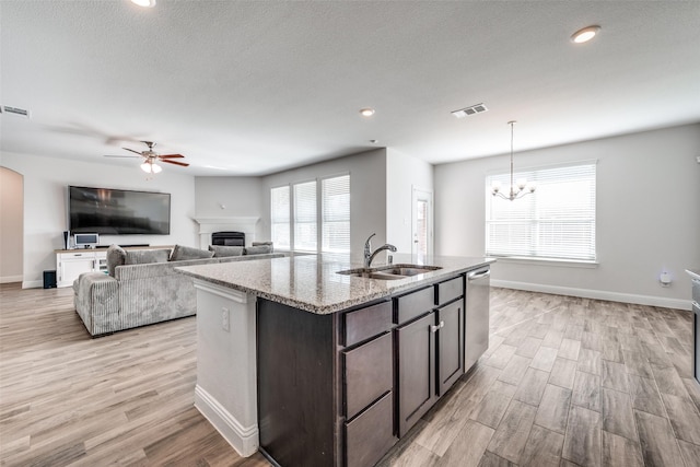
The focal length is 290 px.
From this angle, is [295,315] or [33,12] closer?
[295,315]

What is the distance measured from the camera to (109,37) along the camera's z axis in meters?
2.21

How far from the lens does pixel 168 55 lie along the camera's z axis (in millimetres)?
2445

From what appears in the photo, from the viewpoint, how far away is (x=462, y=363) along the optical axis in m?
2.28

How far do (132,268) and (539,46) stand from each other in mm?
4640

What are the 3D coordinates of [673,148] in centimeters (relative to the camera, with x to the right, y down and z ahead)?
(474, -125, 431)

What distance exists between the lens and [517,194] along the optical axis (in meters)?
5.44

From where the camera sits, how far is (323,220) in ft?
21.8

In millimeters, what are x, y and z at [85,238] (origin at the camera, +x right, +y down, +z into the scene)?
(-5737, 119, 6383)

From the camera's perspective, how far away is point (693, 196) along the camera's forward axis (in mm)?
4180

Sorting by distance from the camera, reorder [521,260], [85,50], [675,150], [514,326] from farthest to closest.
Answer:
[521,260]
[675,150]
[514,326]
[85,50]

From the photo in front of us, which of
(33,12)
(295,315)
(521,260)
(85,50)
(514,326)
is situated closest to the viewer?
(295,315)

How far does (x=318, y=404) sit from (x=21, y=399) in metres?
2.41

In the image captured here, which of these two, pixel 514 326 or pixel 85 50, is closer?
pixel 85 50

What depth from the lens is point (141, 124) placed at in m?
4.04

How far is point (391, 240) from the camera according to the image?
5.41m

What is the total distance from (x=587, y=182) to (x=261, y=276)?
572 cm

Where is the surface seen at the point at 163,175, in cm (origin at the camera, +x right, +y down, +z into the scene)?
(-485, -151, 764)

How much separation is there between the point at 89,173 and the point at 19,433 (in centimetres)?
671

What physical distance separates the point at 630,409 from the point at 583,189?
13.7 feet

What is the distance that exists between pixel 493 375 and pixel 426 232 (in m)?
4.30

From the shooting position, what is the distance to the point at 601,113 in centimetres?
372

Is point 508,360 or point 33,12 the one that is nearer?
point 33,12
